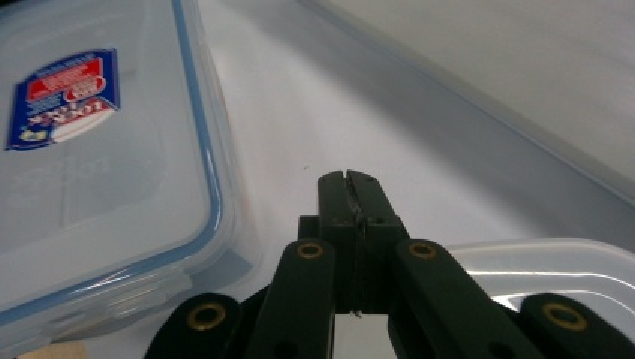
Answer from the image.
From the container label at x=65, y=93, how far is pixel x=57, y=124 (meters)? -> 0.018 m
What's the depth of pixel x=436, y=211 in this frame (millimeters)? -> 173 mm
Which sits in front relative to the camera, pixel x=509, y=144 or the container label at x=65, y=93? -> The container label at x=65, y=93
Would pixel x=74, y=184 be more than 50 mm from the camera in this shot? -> Yes
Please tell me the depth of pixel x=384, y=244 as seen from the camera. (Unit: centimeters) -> 7.8 cm
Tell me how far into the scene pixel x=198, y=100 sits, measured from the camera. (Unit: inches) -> 5.4 in
